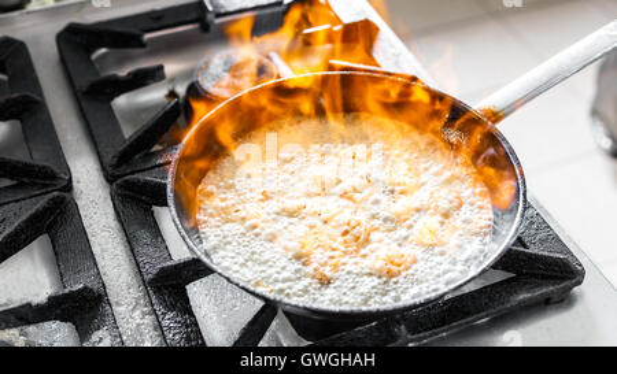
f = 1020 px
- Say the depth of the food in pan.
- 842 mm or so.
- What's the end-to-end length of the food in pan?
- Estimated 242 mm.
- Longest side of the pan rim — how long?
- That's around 248 mm.
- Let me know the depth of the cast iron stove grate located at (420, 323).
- 806 mm from the camera.
